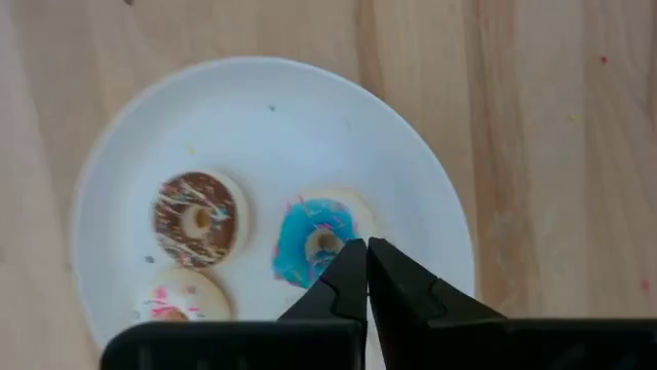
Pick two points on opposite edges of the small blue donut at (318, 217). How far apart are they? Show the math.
Physical size ≈ 4.2 cm
Opposite edges: (274, 271), (341, 203)
Apparent size = sqrt((341 - 274)^2 + (271 - 203)^2) = 95 px
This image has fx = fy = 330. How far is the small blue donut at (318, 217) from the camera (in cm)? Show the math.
Depth = focal length * physical size / apparent size = 330 * 4.2 / 95 = 14.6 cm
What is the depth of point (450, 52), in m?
0.148
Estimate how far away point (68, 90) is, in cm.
18.3
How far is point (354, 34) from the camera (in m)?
0.154
